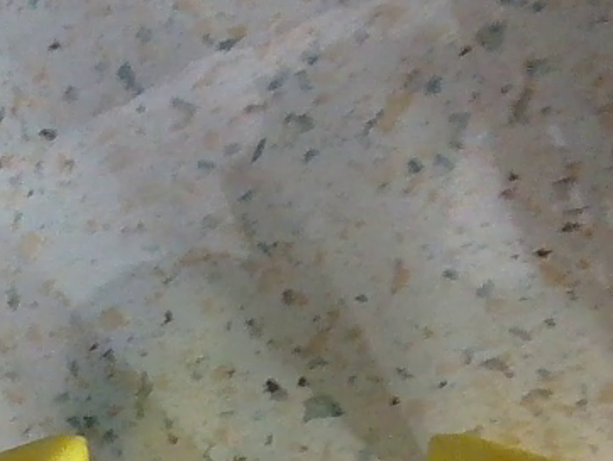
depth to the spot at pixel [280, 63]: 0.09 m
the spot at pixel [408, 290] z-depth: 0.09 m
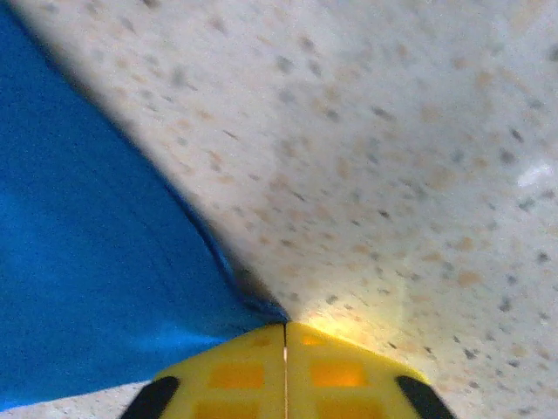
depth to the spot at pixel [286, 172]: 0.07 m
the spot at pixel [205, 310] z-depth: 0.09 m
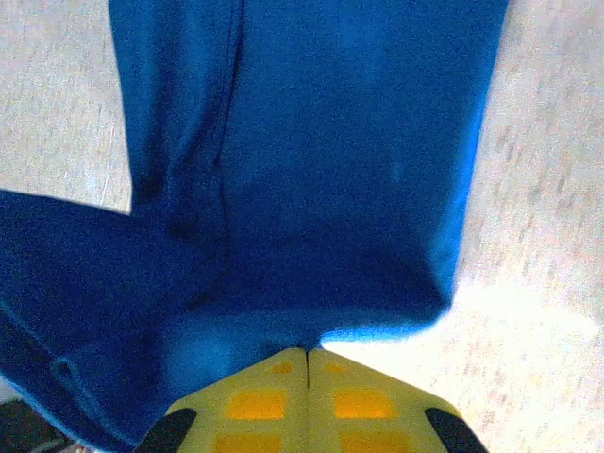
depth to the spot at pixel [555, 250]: 0.16 m
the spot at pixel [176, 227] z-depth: 0.26 m
